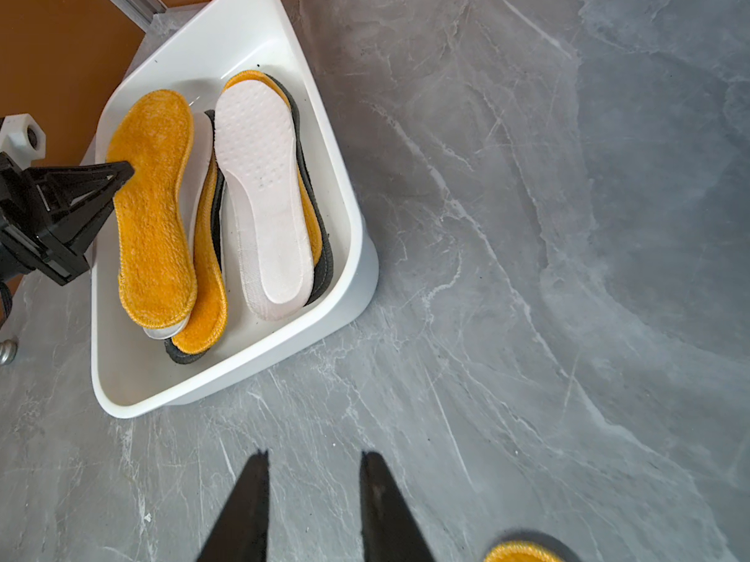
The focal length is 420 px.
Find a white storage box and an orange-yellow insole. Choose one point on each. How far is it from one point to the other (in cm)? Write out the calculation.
White storage box: at (237, 36), depth: about 45.9 cm
Orange-yellow insole: at (155, 134), depth: about 39.1 cm
Difference in the image plane: about 13.3 cm
Depth difference = 45.9 - 39.1 = 6.8 cm
Straight-line distance = sqrt(difference in the image plane^2 + depth difference^2) = sqrt(13.3^2 + 6.8^2) = 14.9 cm
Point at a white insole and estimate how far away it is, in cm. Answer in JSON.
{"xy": [254, 124], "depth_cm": 39.0}
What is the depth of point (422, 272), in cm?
30.0
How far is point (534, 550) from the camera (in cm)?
21.5
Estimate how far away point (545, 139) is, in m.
0.289
